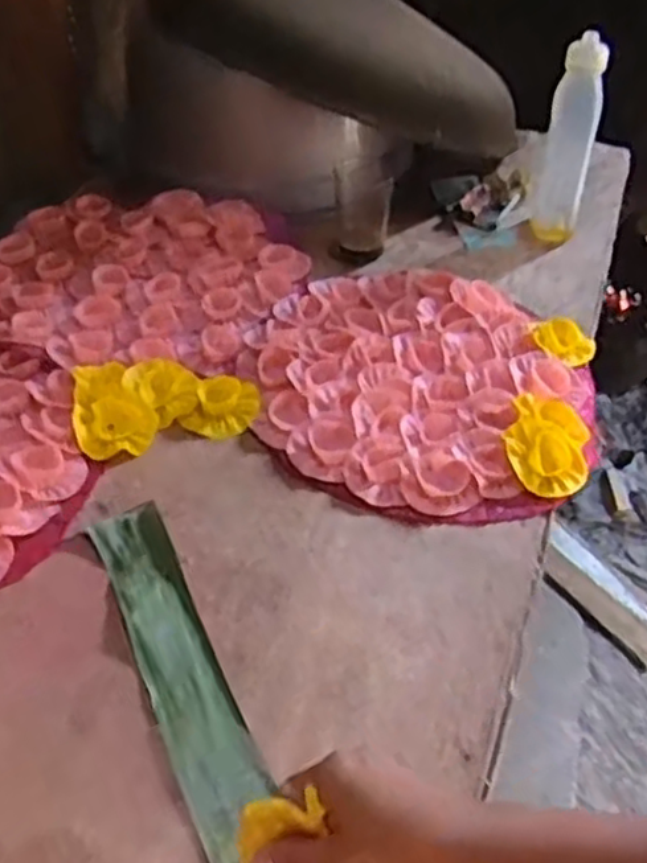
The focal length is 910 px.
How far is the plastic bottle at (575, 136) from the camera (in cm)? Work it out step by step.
Edge pixels: (594, 30), (547, 243)
True size ≈ 24.3 cm
Size in the image = sqrt((594 - 547)^2 + (243 - 30)^2) = 218 px
Depth = focal length * true size / size in the image = 910 * 24.3 / 218 = 101.4 cm
